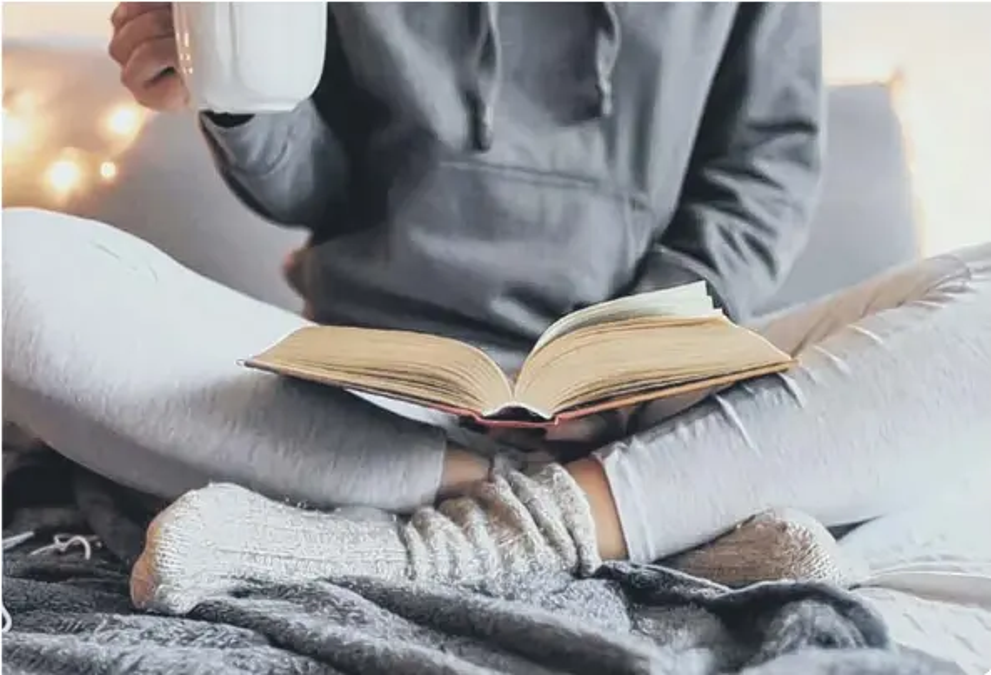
Operator: Distance, the book page at 640,360 to the sock cuff at 560,508?
Robot: 0.1 m
Operator: So how far away from us is the knitted sock at 365,545 in this picture?
Robot: 1.2 m
Operator: The point at 694,460 from the knitted sock at 365,545, distance?
Robot: 0.2 m
